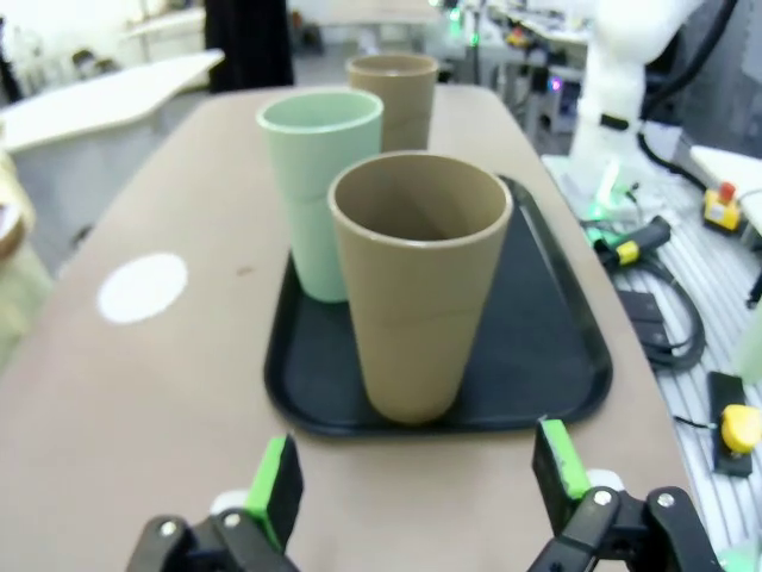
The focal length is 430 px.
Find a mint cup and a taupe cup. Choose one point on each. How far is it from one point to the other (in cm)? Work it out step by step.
Mint cup: pixel (322, 131), depth: about 25.2 cm
Taupe cup: pixel (419, 217), depth: about 24.7 cm
Difference across the image: about 8.0 cm
Depth difference = 25.2 - 24.7 = 0.5 cm
Distance = sqrt(difference across the image^2 + depth difference^2) = sqrt(8.0^2 + 0.5^2) = 8.0 cm
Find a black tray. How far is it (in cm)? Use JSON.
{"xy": [541, 358], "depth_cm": 32.2}
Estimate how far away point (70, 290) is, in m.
0.393
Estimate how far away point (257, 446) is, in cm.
27.6
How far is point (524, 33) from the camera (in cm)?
180.7
